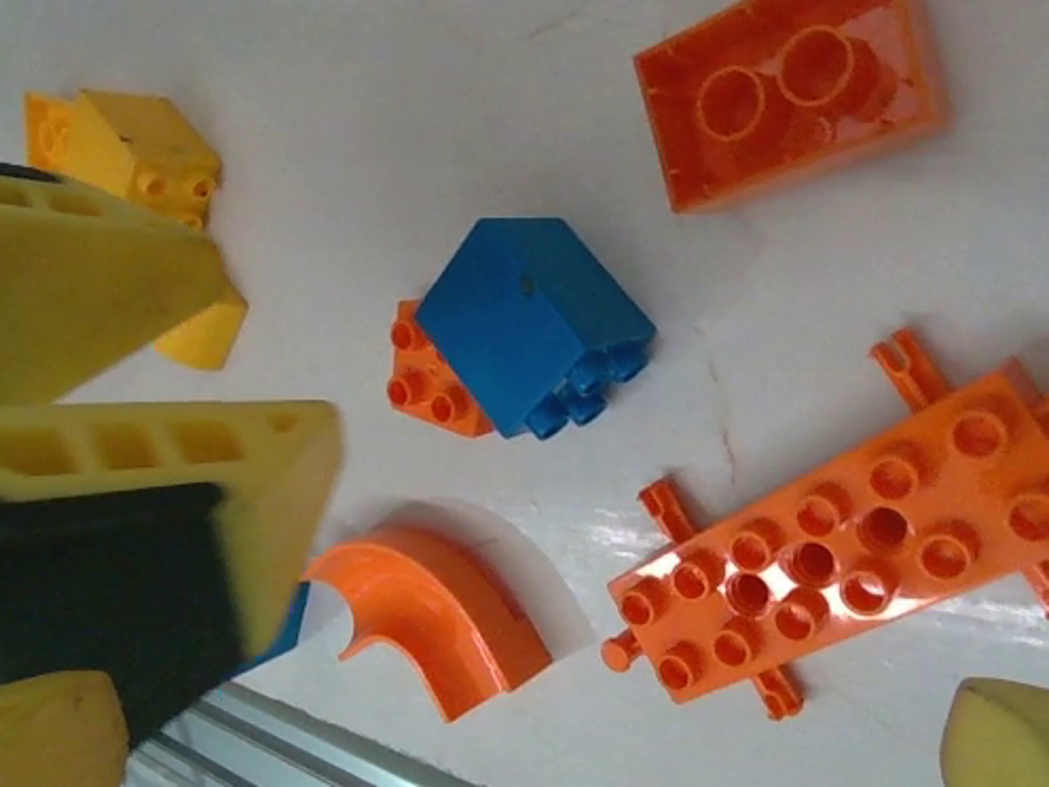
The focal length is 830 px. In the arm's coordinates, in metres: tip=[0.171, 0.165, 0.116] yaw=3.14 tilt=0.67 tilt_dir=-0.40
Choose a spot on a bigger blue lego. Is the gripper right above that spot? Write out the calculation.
Bigger blue lego: at (529, 318)
Going straight down, the gripper lands at: (793, 514)
Gap right in the picture ≈ -0.056 m
Gap up in the picture ≈ 0.036 m
Picture right, in the arm's axes = (cos(yaw), sin(yaw)) = (cos(3.14), sin(3.14)) = (-1.000, 0.002)
Picture up, in the arm's axes = (-sin(yaw), cos(yaw)) = (-0.002, -1.000)
Move = gap right * picture right + gap up * picture up = -0.056 * (-1.000, 0.002) + 0.036 * (-0.002, -1.000) = (0.056, -0.036) m
New position = tip + move = (0.171, 0.165) + (0.056, -0.036) = (0.227, 0.129) m
Length of the move = sqrt(0.056^2 + (-0.036)^2) = 0.067 m
Lined up (within 0.02 m)? 0.067 >= 0.02, so no
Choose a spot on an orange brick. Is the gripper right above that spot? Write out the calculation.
Orange brick: at (815, 75)
Going straight down, the gripper lands at: (793, 514)
Gap right in the picture ≈ -0.002 m
Gap up in the picture ≈ 0.081 m
Picture right, in the arm's axes = (cos(yaw), sin(yaw)) = (cos(3.14), sin(3.14)) = (-1.000, 0.002)
Picture up, in the arm's axes = (-sin(yaw), cos(yaw)) = (-0.002, -1.000)
Move = gap right * picture right + gap up * picture up = -0.002 * (-1.000, 0.002) + 0.081 * (-0.002, -1.000) = (0.002, -0.081) m
New position = tip + move = (0.171, 0.165) + (0.002, -0.081) = (0.173, 0.084) m
Length of the move = sqrt(0.002^2 + (-0.081)^2) = 0.081 m
Lined up (within 0.02 m)? 0.081 >= 0.02, so no
